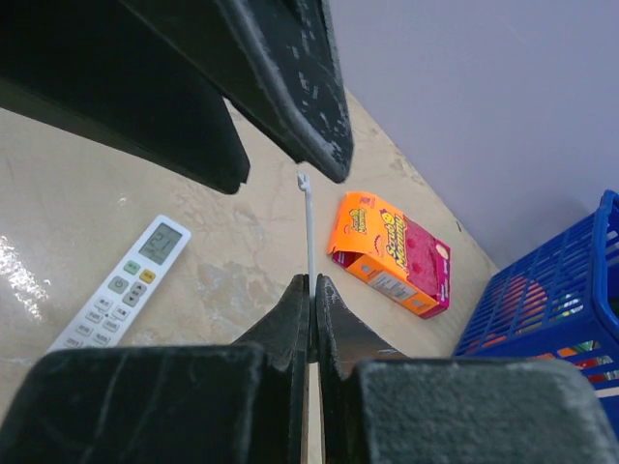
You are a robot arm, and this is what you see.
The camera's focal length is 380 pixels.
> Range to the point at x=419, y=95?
around 60.7 cm
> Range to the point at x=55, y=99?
around 8.2 cm
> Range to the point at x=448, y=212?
around 65.2 cm
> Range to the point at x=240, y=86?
around 6.9 cm
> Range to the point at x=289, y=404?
around 5.2 cm
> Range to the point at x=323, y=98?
around 8.6 cm
